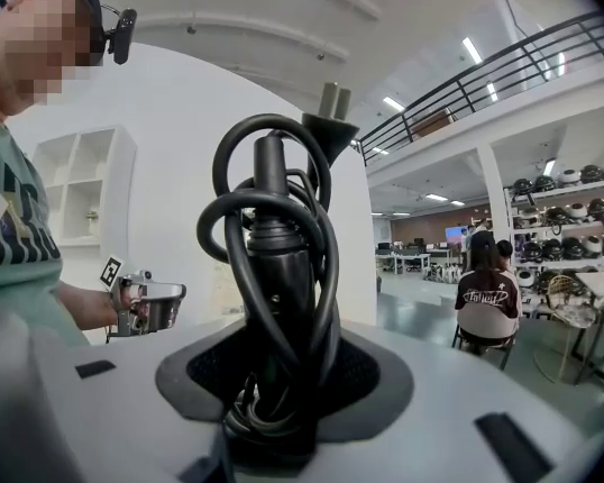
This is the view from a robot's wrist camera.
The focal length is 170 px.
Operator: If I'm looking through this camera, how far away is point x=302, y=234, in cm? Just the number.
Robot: 8.8
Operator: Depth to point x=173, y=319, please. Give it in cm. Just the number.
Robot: 25.9
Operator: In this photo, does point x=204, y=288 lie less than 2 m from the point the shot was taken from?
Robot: Yes.
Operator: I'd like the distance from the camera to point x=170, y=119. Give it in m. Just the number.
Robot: 0.816
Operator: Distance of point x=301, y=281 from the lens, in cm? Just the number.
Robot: 8.7
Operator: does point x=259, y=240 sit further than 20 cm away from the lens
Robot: No.
